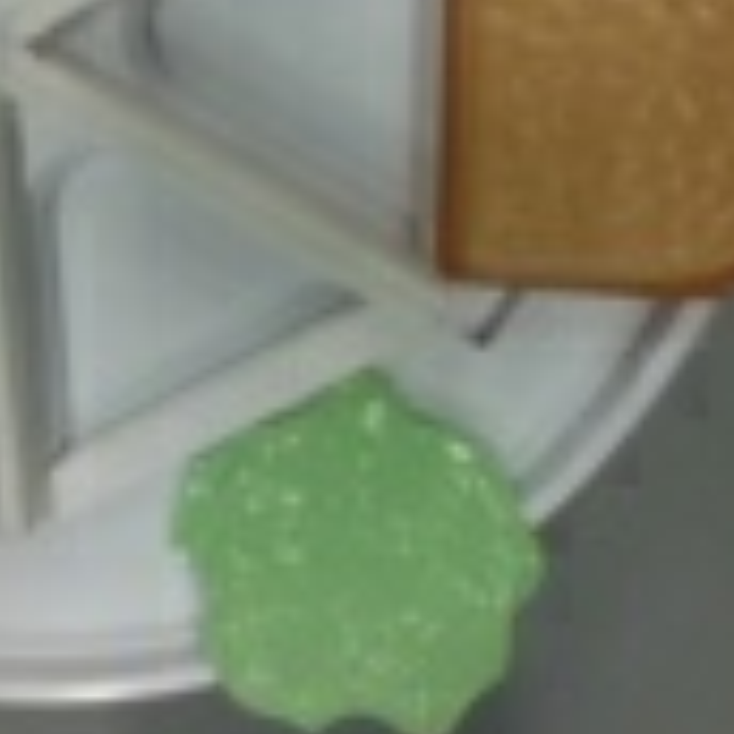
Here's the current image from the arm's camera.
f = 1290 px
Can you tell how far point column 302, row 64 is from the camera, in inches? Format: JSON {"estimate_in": 8.8}
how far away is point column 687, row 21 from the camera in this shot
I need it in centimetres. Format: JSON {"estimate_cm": 20.2}
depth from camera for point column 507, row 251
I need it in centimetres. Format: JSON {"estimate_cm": 22.1}
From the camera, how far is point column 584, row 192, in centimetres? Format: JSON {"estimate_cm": 21.5}
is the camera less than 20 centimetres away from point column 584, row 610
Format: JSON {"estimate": false}
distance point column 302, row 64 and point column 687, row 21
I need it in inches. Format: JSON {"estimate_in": 2.5}
